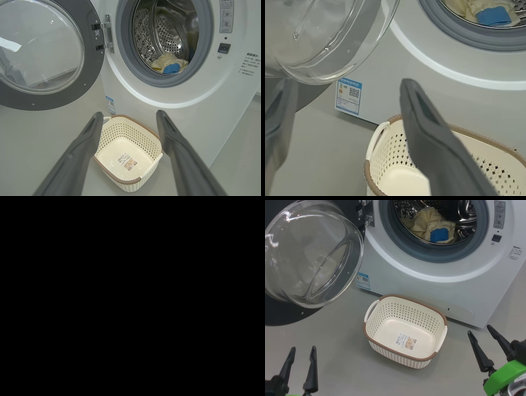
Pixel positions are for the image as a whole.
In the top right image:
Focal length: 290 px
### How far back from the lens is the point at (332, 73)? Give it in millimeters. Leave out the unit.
371

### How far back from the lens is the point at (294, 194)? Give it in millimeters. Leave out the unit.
622

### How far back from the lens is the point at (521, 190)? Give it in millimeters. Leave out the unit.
596

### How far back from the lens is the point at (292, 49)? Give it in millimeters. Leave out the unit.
333

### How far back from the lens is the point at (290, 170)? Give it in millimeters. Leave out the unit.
663

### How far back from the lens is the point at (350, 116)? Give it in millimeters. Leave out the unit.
824

